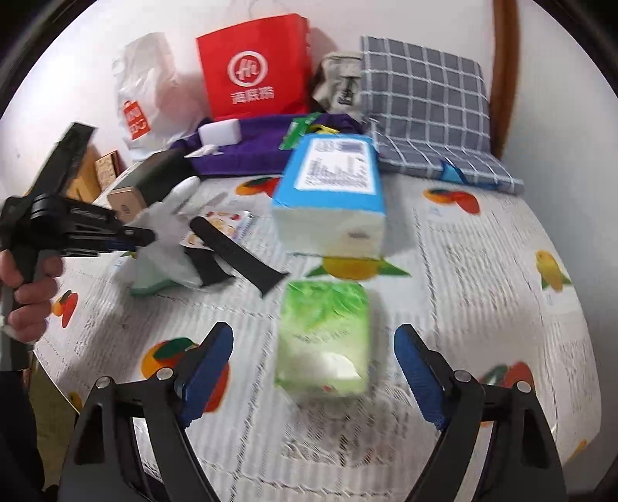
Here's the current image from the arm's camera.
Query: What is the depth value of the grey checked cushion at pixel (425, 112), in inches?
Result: 13 in
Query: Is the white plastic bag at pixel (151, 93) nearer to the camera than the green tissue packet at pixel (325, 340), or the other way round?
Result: the green tissue packet
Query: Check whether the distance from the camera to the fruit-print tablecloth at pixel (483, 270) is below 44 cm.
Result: yep
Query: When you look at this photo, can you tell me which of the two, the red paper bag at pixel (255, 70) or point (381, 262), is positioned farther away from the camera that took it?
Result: the red paper bag at pixel (255, 70)
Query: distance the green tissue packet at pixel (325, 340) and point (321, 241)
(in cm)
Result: 9 cm
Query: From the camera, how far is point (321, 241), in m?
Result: 0.20 m
